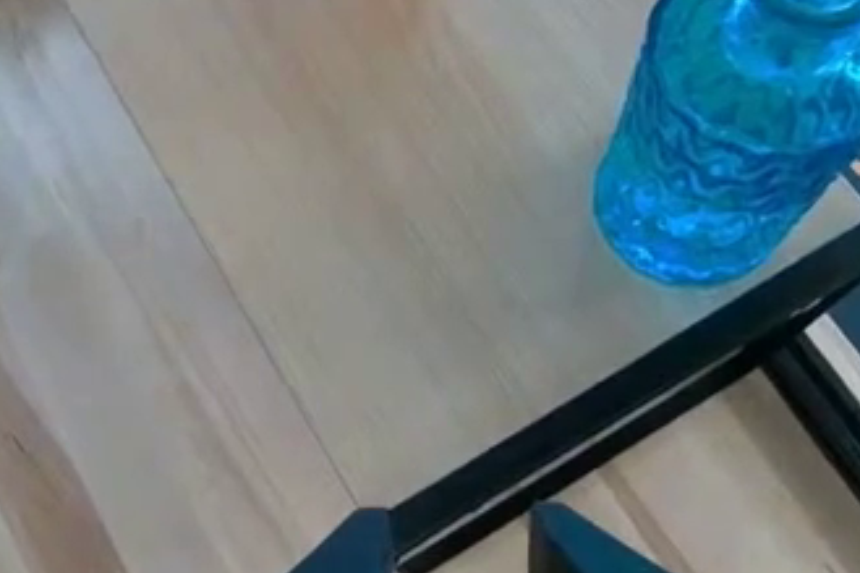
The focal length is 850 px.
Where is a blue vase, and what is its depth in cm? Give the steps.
Location: (772, 66)
Endpoints: (652, 13), (834, 174)
Size in pixels = sqrt((834 - 652)**2 + (174 - 13)**2) = 243 px
Actual size ~ 6.0 cm
Distance from the camera = focal length * actual size / size in pixels = 850 * 6.0 / 243 = 21.0 cm
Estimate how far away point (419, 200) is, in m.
0.295
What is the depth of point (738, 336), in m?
0.242
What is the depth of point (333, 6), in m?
0.317
